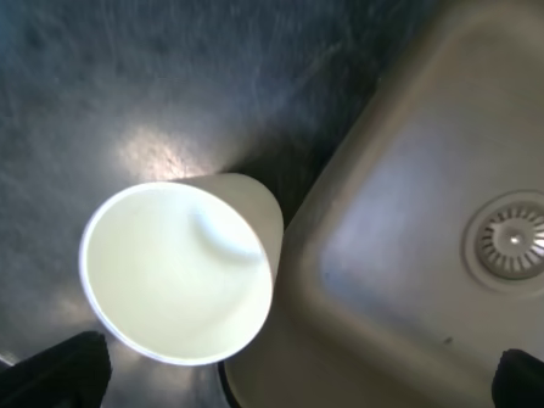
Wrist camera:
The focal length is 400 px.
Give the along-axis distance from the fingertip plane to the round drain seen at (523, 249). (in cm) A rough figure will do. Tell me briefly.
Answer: 26 cm from the fingertips.
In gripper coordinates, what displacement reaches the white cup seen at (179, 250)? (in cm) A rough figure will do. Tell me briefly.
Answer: Go 7 cm left, 4 cm down and 11 cm forward.
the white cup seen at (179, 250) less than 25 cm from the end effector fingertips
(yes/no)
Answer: Yes
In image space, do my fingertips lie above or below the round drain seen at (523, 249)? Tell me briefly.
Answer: The fingertips appear below the round drain seen at (523, 249) in the photo.
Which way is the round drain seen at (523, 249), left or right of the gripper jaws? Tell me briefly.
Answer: Right, no doubt.
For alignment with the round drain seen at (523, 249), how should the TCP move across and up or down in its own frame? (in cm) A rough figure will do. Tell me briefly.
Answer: Move the gripper 21 cm right and 13 cm down.
